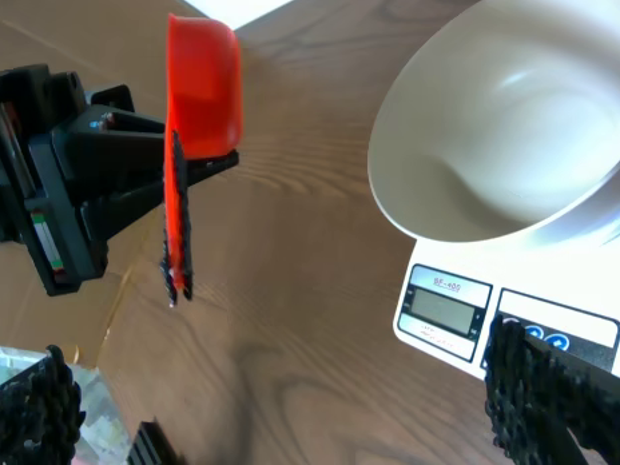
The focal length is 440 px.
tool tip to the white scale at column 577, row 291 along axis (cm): 14.0
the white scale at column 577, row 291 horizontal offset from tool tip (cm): right by 18.1
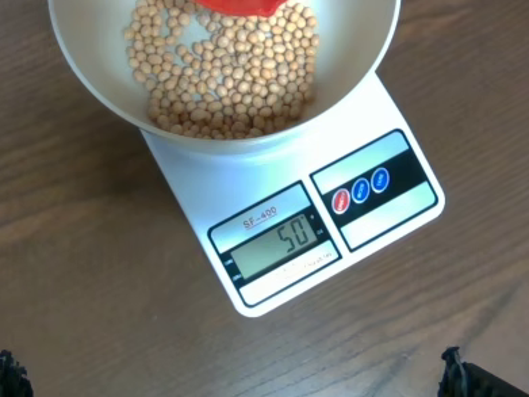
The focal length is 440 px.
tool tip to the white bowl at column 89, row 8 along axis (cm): 17.9
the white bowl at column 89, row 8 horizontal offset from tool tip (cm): left by 7.5
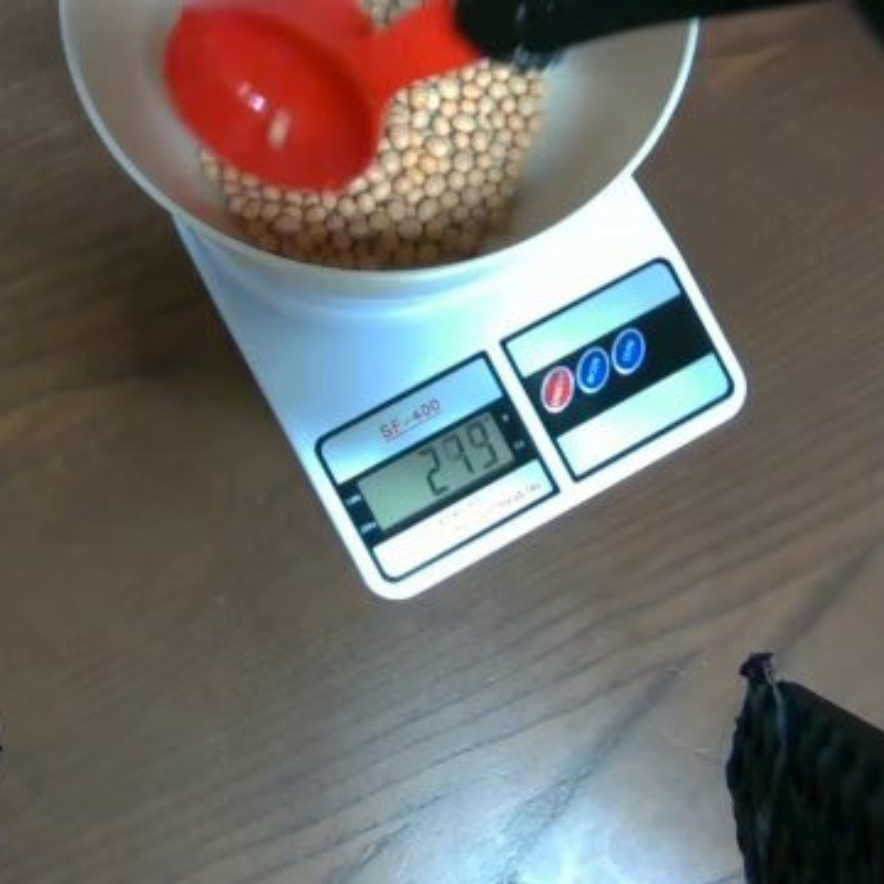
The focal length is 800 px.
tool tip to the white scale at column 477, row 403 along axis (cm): 18.1
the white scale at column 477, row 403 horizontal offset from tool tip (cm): right by 3.7
